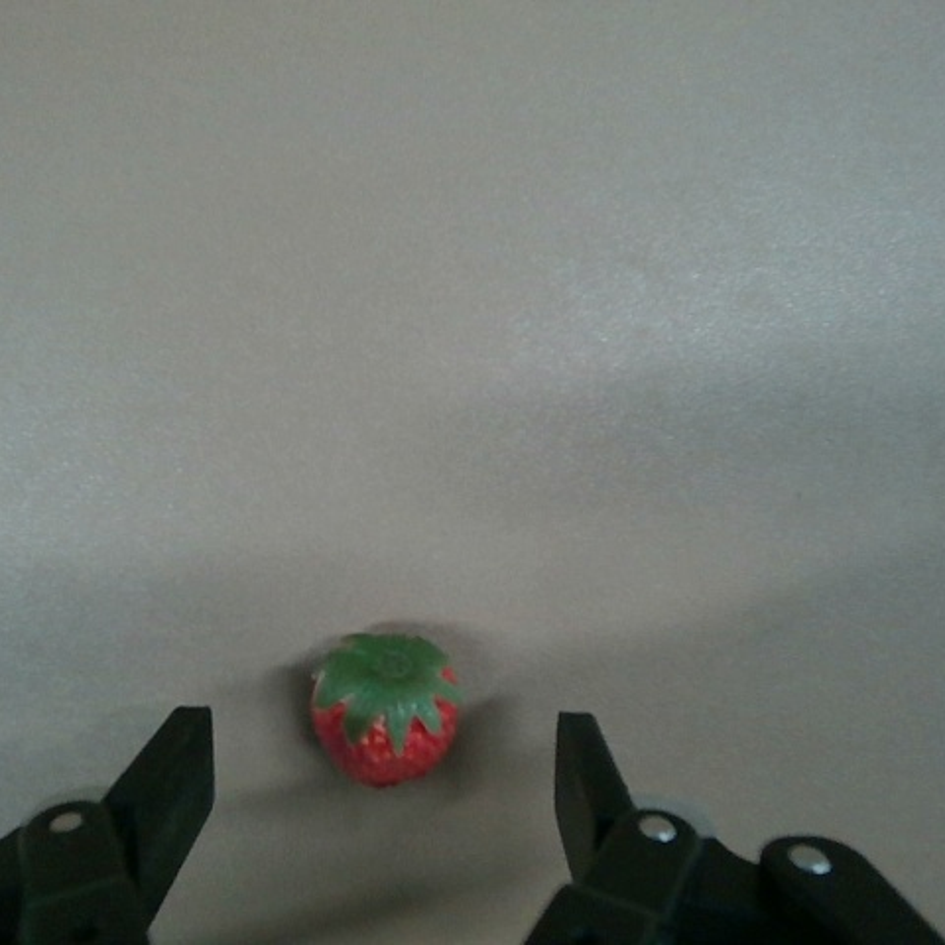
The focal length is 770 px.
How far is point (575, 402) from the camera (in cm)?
17.9
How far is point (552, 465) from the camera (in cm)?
17.9
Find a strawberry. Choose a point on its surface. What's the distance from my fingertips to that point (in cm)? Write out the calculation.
Where the fingertips would meet: at (383, 769), depth ~ 16.4 cm
Strawberry: at (388, 693), depth ~ 15.2 cm
Ahead = object depth - fingertip depth = 15.2 - 16.4 = -1.2 cm
Right of the fingertips ~ 0.2 cm
Down from the fingertips ~ -2.0 cm
Total distance = sqrt(ahead**2 + right**2 + down**2) = sqrt((-1.2)**2 + 0.2**2 + (-2.0)**2) = 2.3 cm
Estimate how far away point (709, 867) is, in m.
0.108
